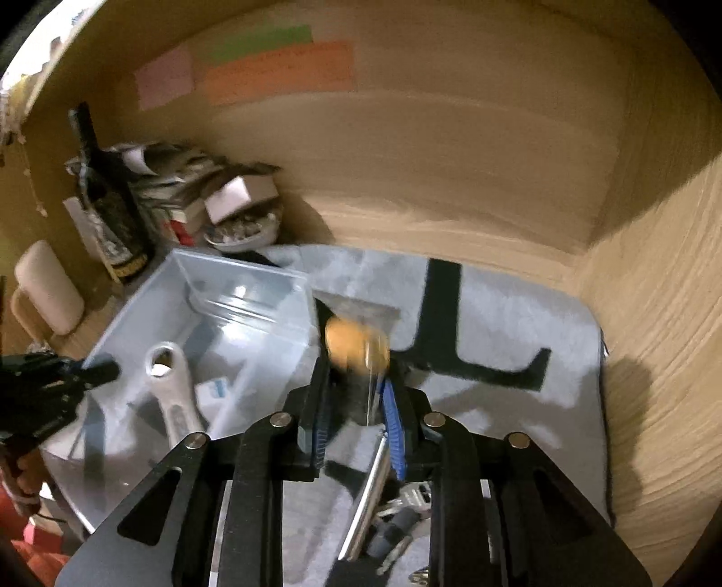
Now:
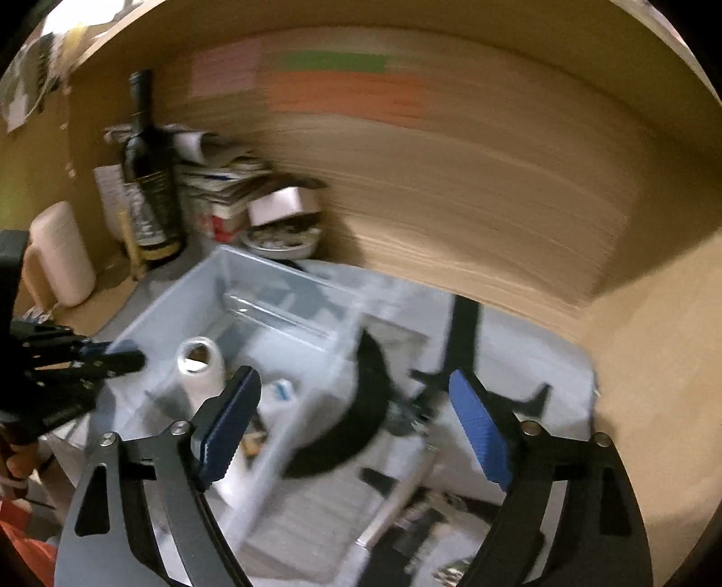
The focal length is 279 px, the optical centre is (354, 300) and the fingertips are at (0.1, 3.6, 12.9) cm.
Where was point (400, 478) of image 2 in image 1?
[368, 472]
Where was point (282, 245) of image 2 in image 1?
[240, 237]
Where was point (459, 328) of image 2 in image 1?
[433, 295]
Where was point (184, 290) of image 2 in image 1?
[146, 300]
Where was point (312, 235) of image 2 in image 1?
[270, 220]
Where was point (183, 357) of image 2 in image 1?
[151, 363]
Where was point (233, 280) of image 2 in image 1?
[194, 281]
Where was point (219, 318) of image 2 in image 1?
[188, 320]
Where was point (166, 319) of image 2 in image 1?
[134, 329]
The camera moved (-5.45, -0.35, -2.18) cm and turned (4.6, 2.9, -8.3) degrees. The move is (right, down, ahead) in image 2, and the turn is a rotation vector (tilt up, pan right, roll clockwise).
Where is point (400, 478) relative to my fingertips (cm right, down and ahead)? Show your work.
In image 1: (368, 472)
Lens distortion: too large to triangulate
Estimated depth: about 18.9 cm
Right of the camera: about 3.7 cm
Down from the camera: about 14.3 cm
Offset = (right, down, depth) - fingertips = (3.7, 14.3, 18.9) - (0.1, 3.6, 12.9) = (3.6, 10.7, 6.0) cm
Would closing now pinch that exact spot? no
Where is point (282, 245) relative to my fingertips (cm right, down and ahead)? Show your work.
In image 1: (240, 237)
Lens distortion: too large to triangulate
Estimated depth: about 33.4 cm
Right of the camera: about -8.9 cm
Down from the camera: about -6.8 cm
Offset = (right, down, depth) - fingertips = (-8.9, -6.8, 33.4) - (0.1, 3.6, 12.9) = (-9.0, -10.4, 20.5) cm
Would closing now pinch that exact spot? no
